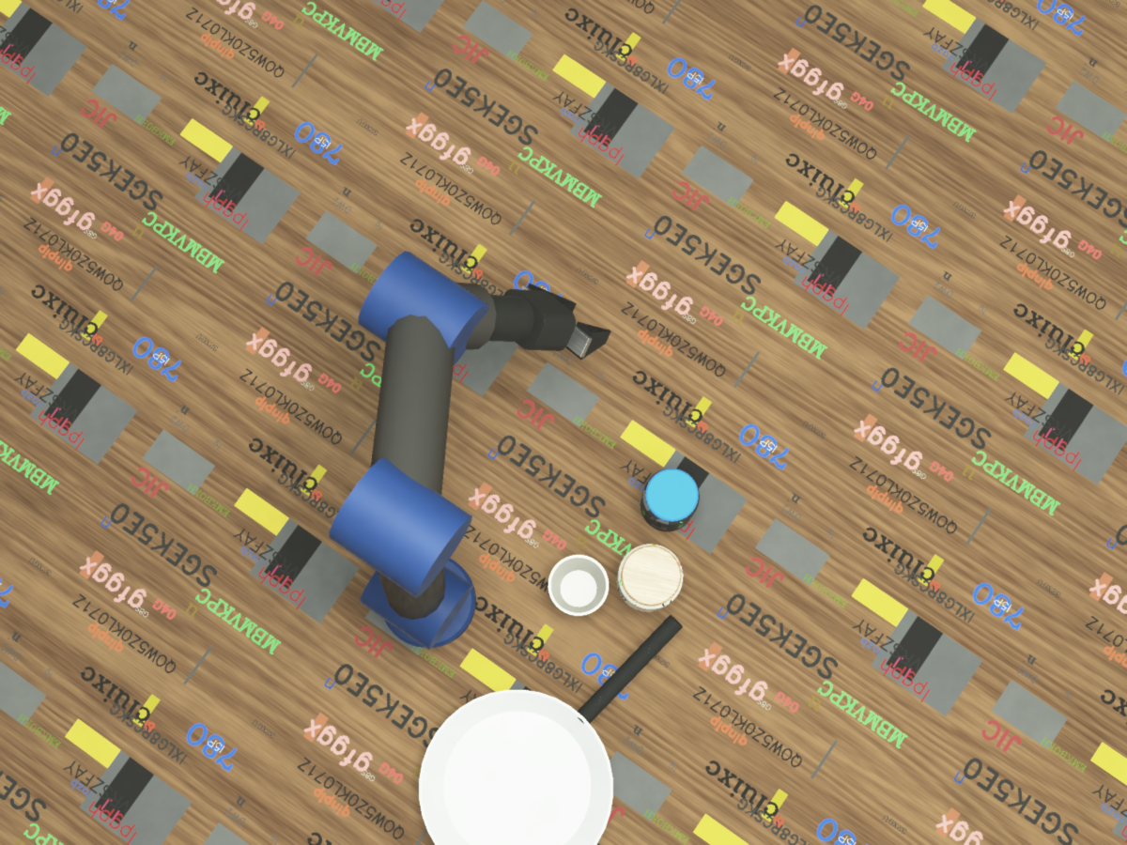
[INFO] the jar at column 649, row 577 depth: 7ft
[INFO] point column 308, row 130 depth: 7ft
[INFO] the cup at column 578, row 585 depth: 7ft
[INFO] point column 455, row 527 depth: 5ft
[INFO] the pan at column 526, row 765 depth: 7ft
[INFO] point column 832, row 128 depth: 7ft
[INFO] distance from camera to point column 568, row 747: 7ft
